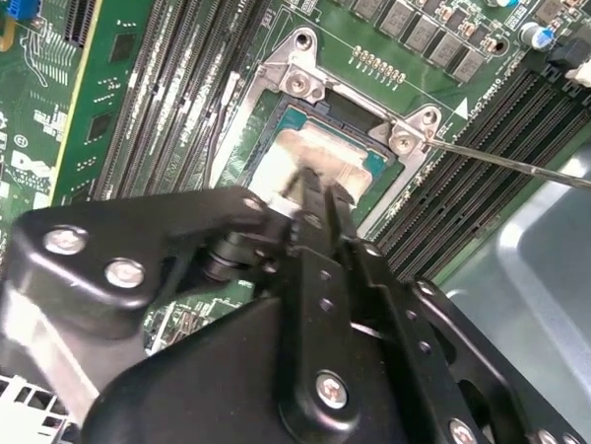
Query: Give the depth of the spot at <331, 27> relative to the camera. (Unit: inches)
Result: about 5.2 in
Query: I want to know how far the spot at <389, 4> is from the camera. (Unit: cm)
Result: about 12.8 cm
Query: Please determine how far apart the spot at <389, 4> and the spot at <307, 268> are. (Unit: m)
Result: about 0.094 m
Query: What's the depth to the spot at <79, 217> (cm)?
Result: about 7.3 cm
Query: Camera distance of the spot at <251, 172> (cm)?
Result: about 16.1 cm
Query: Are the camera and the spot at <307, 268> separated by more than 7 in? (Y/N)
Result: N
